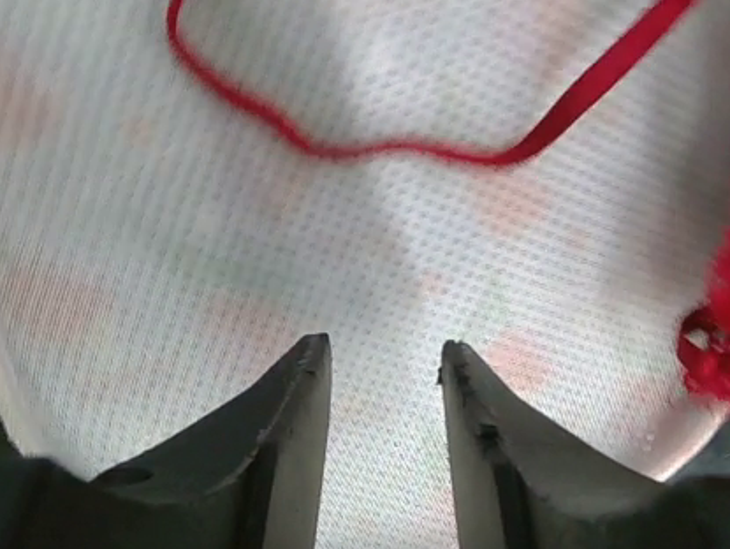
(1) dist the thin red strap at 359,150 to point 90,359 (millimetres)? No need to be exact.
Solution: 79
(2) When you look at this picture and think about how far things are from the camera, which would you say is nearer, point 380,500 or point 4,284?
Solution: point 4,284
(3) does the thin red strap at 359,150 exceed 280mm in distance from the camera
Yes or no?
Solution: No
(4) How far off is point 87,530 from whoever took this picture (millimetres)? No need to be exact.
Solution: 40
